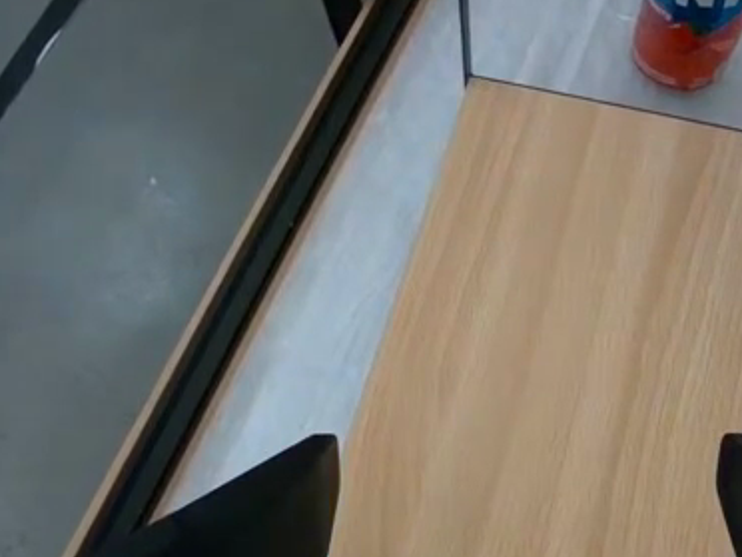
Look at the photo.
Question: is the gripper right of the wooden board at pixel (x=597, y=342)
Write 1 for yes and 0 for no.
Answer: 0

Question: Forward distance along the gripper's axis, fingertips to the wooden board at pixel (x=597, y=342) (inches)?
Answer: The wooden board at pixel (x=597, y=342): 8.8 inches.

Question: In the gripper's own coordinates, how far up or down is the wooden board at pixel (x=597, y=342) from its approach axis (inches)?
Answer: The gripper should go 2.3 inches down.

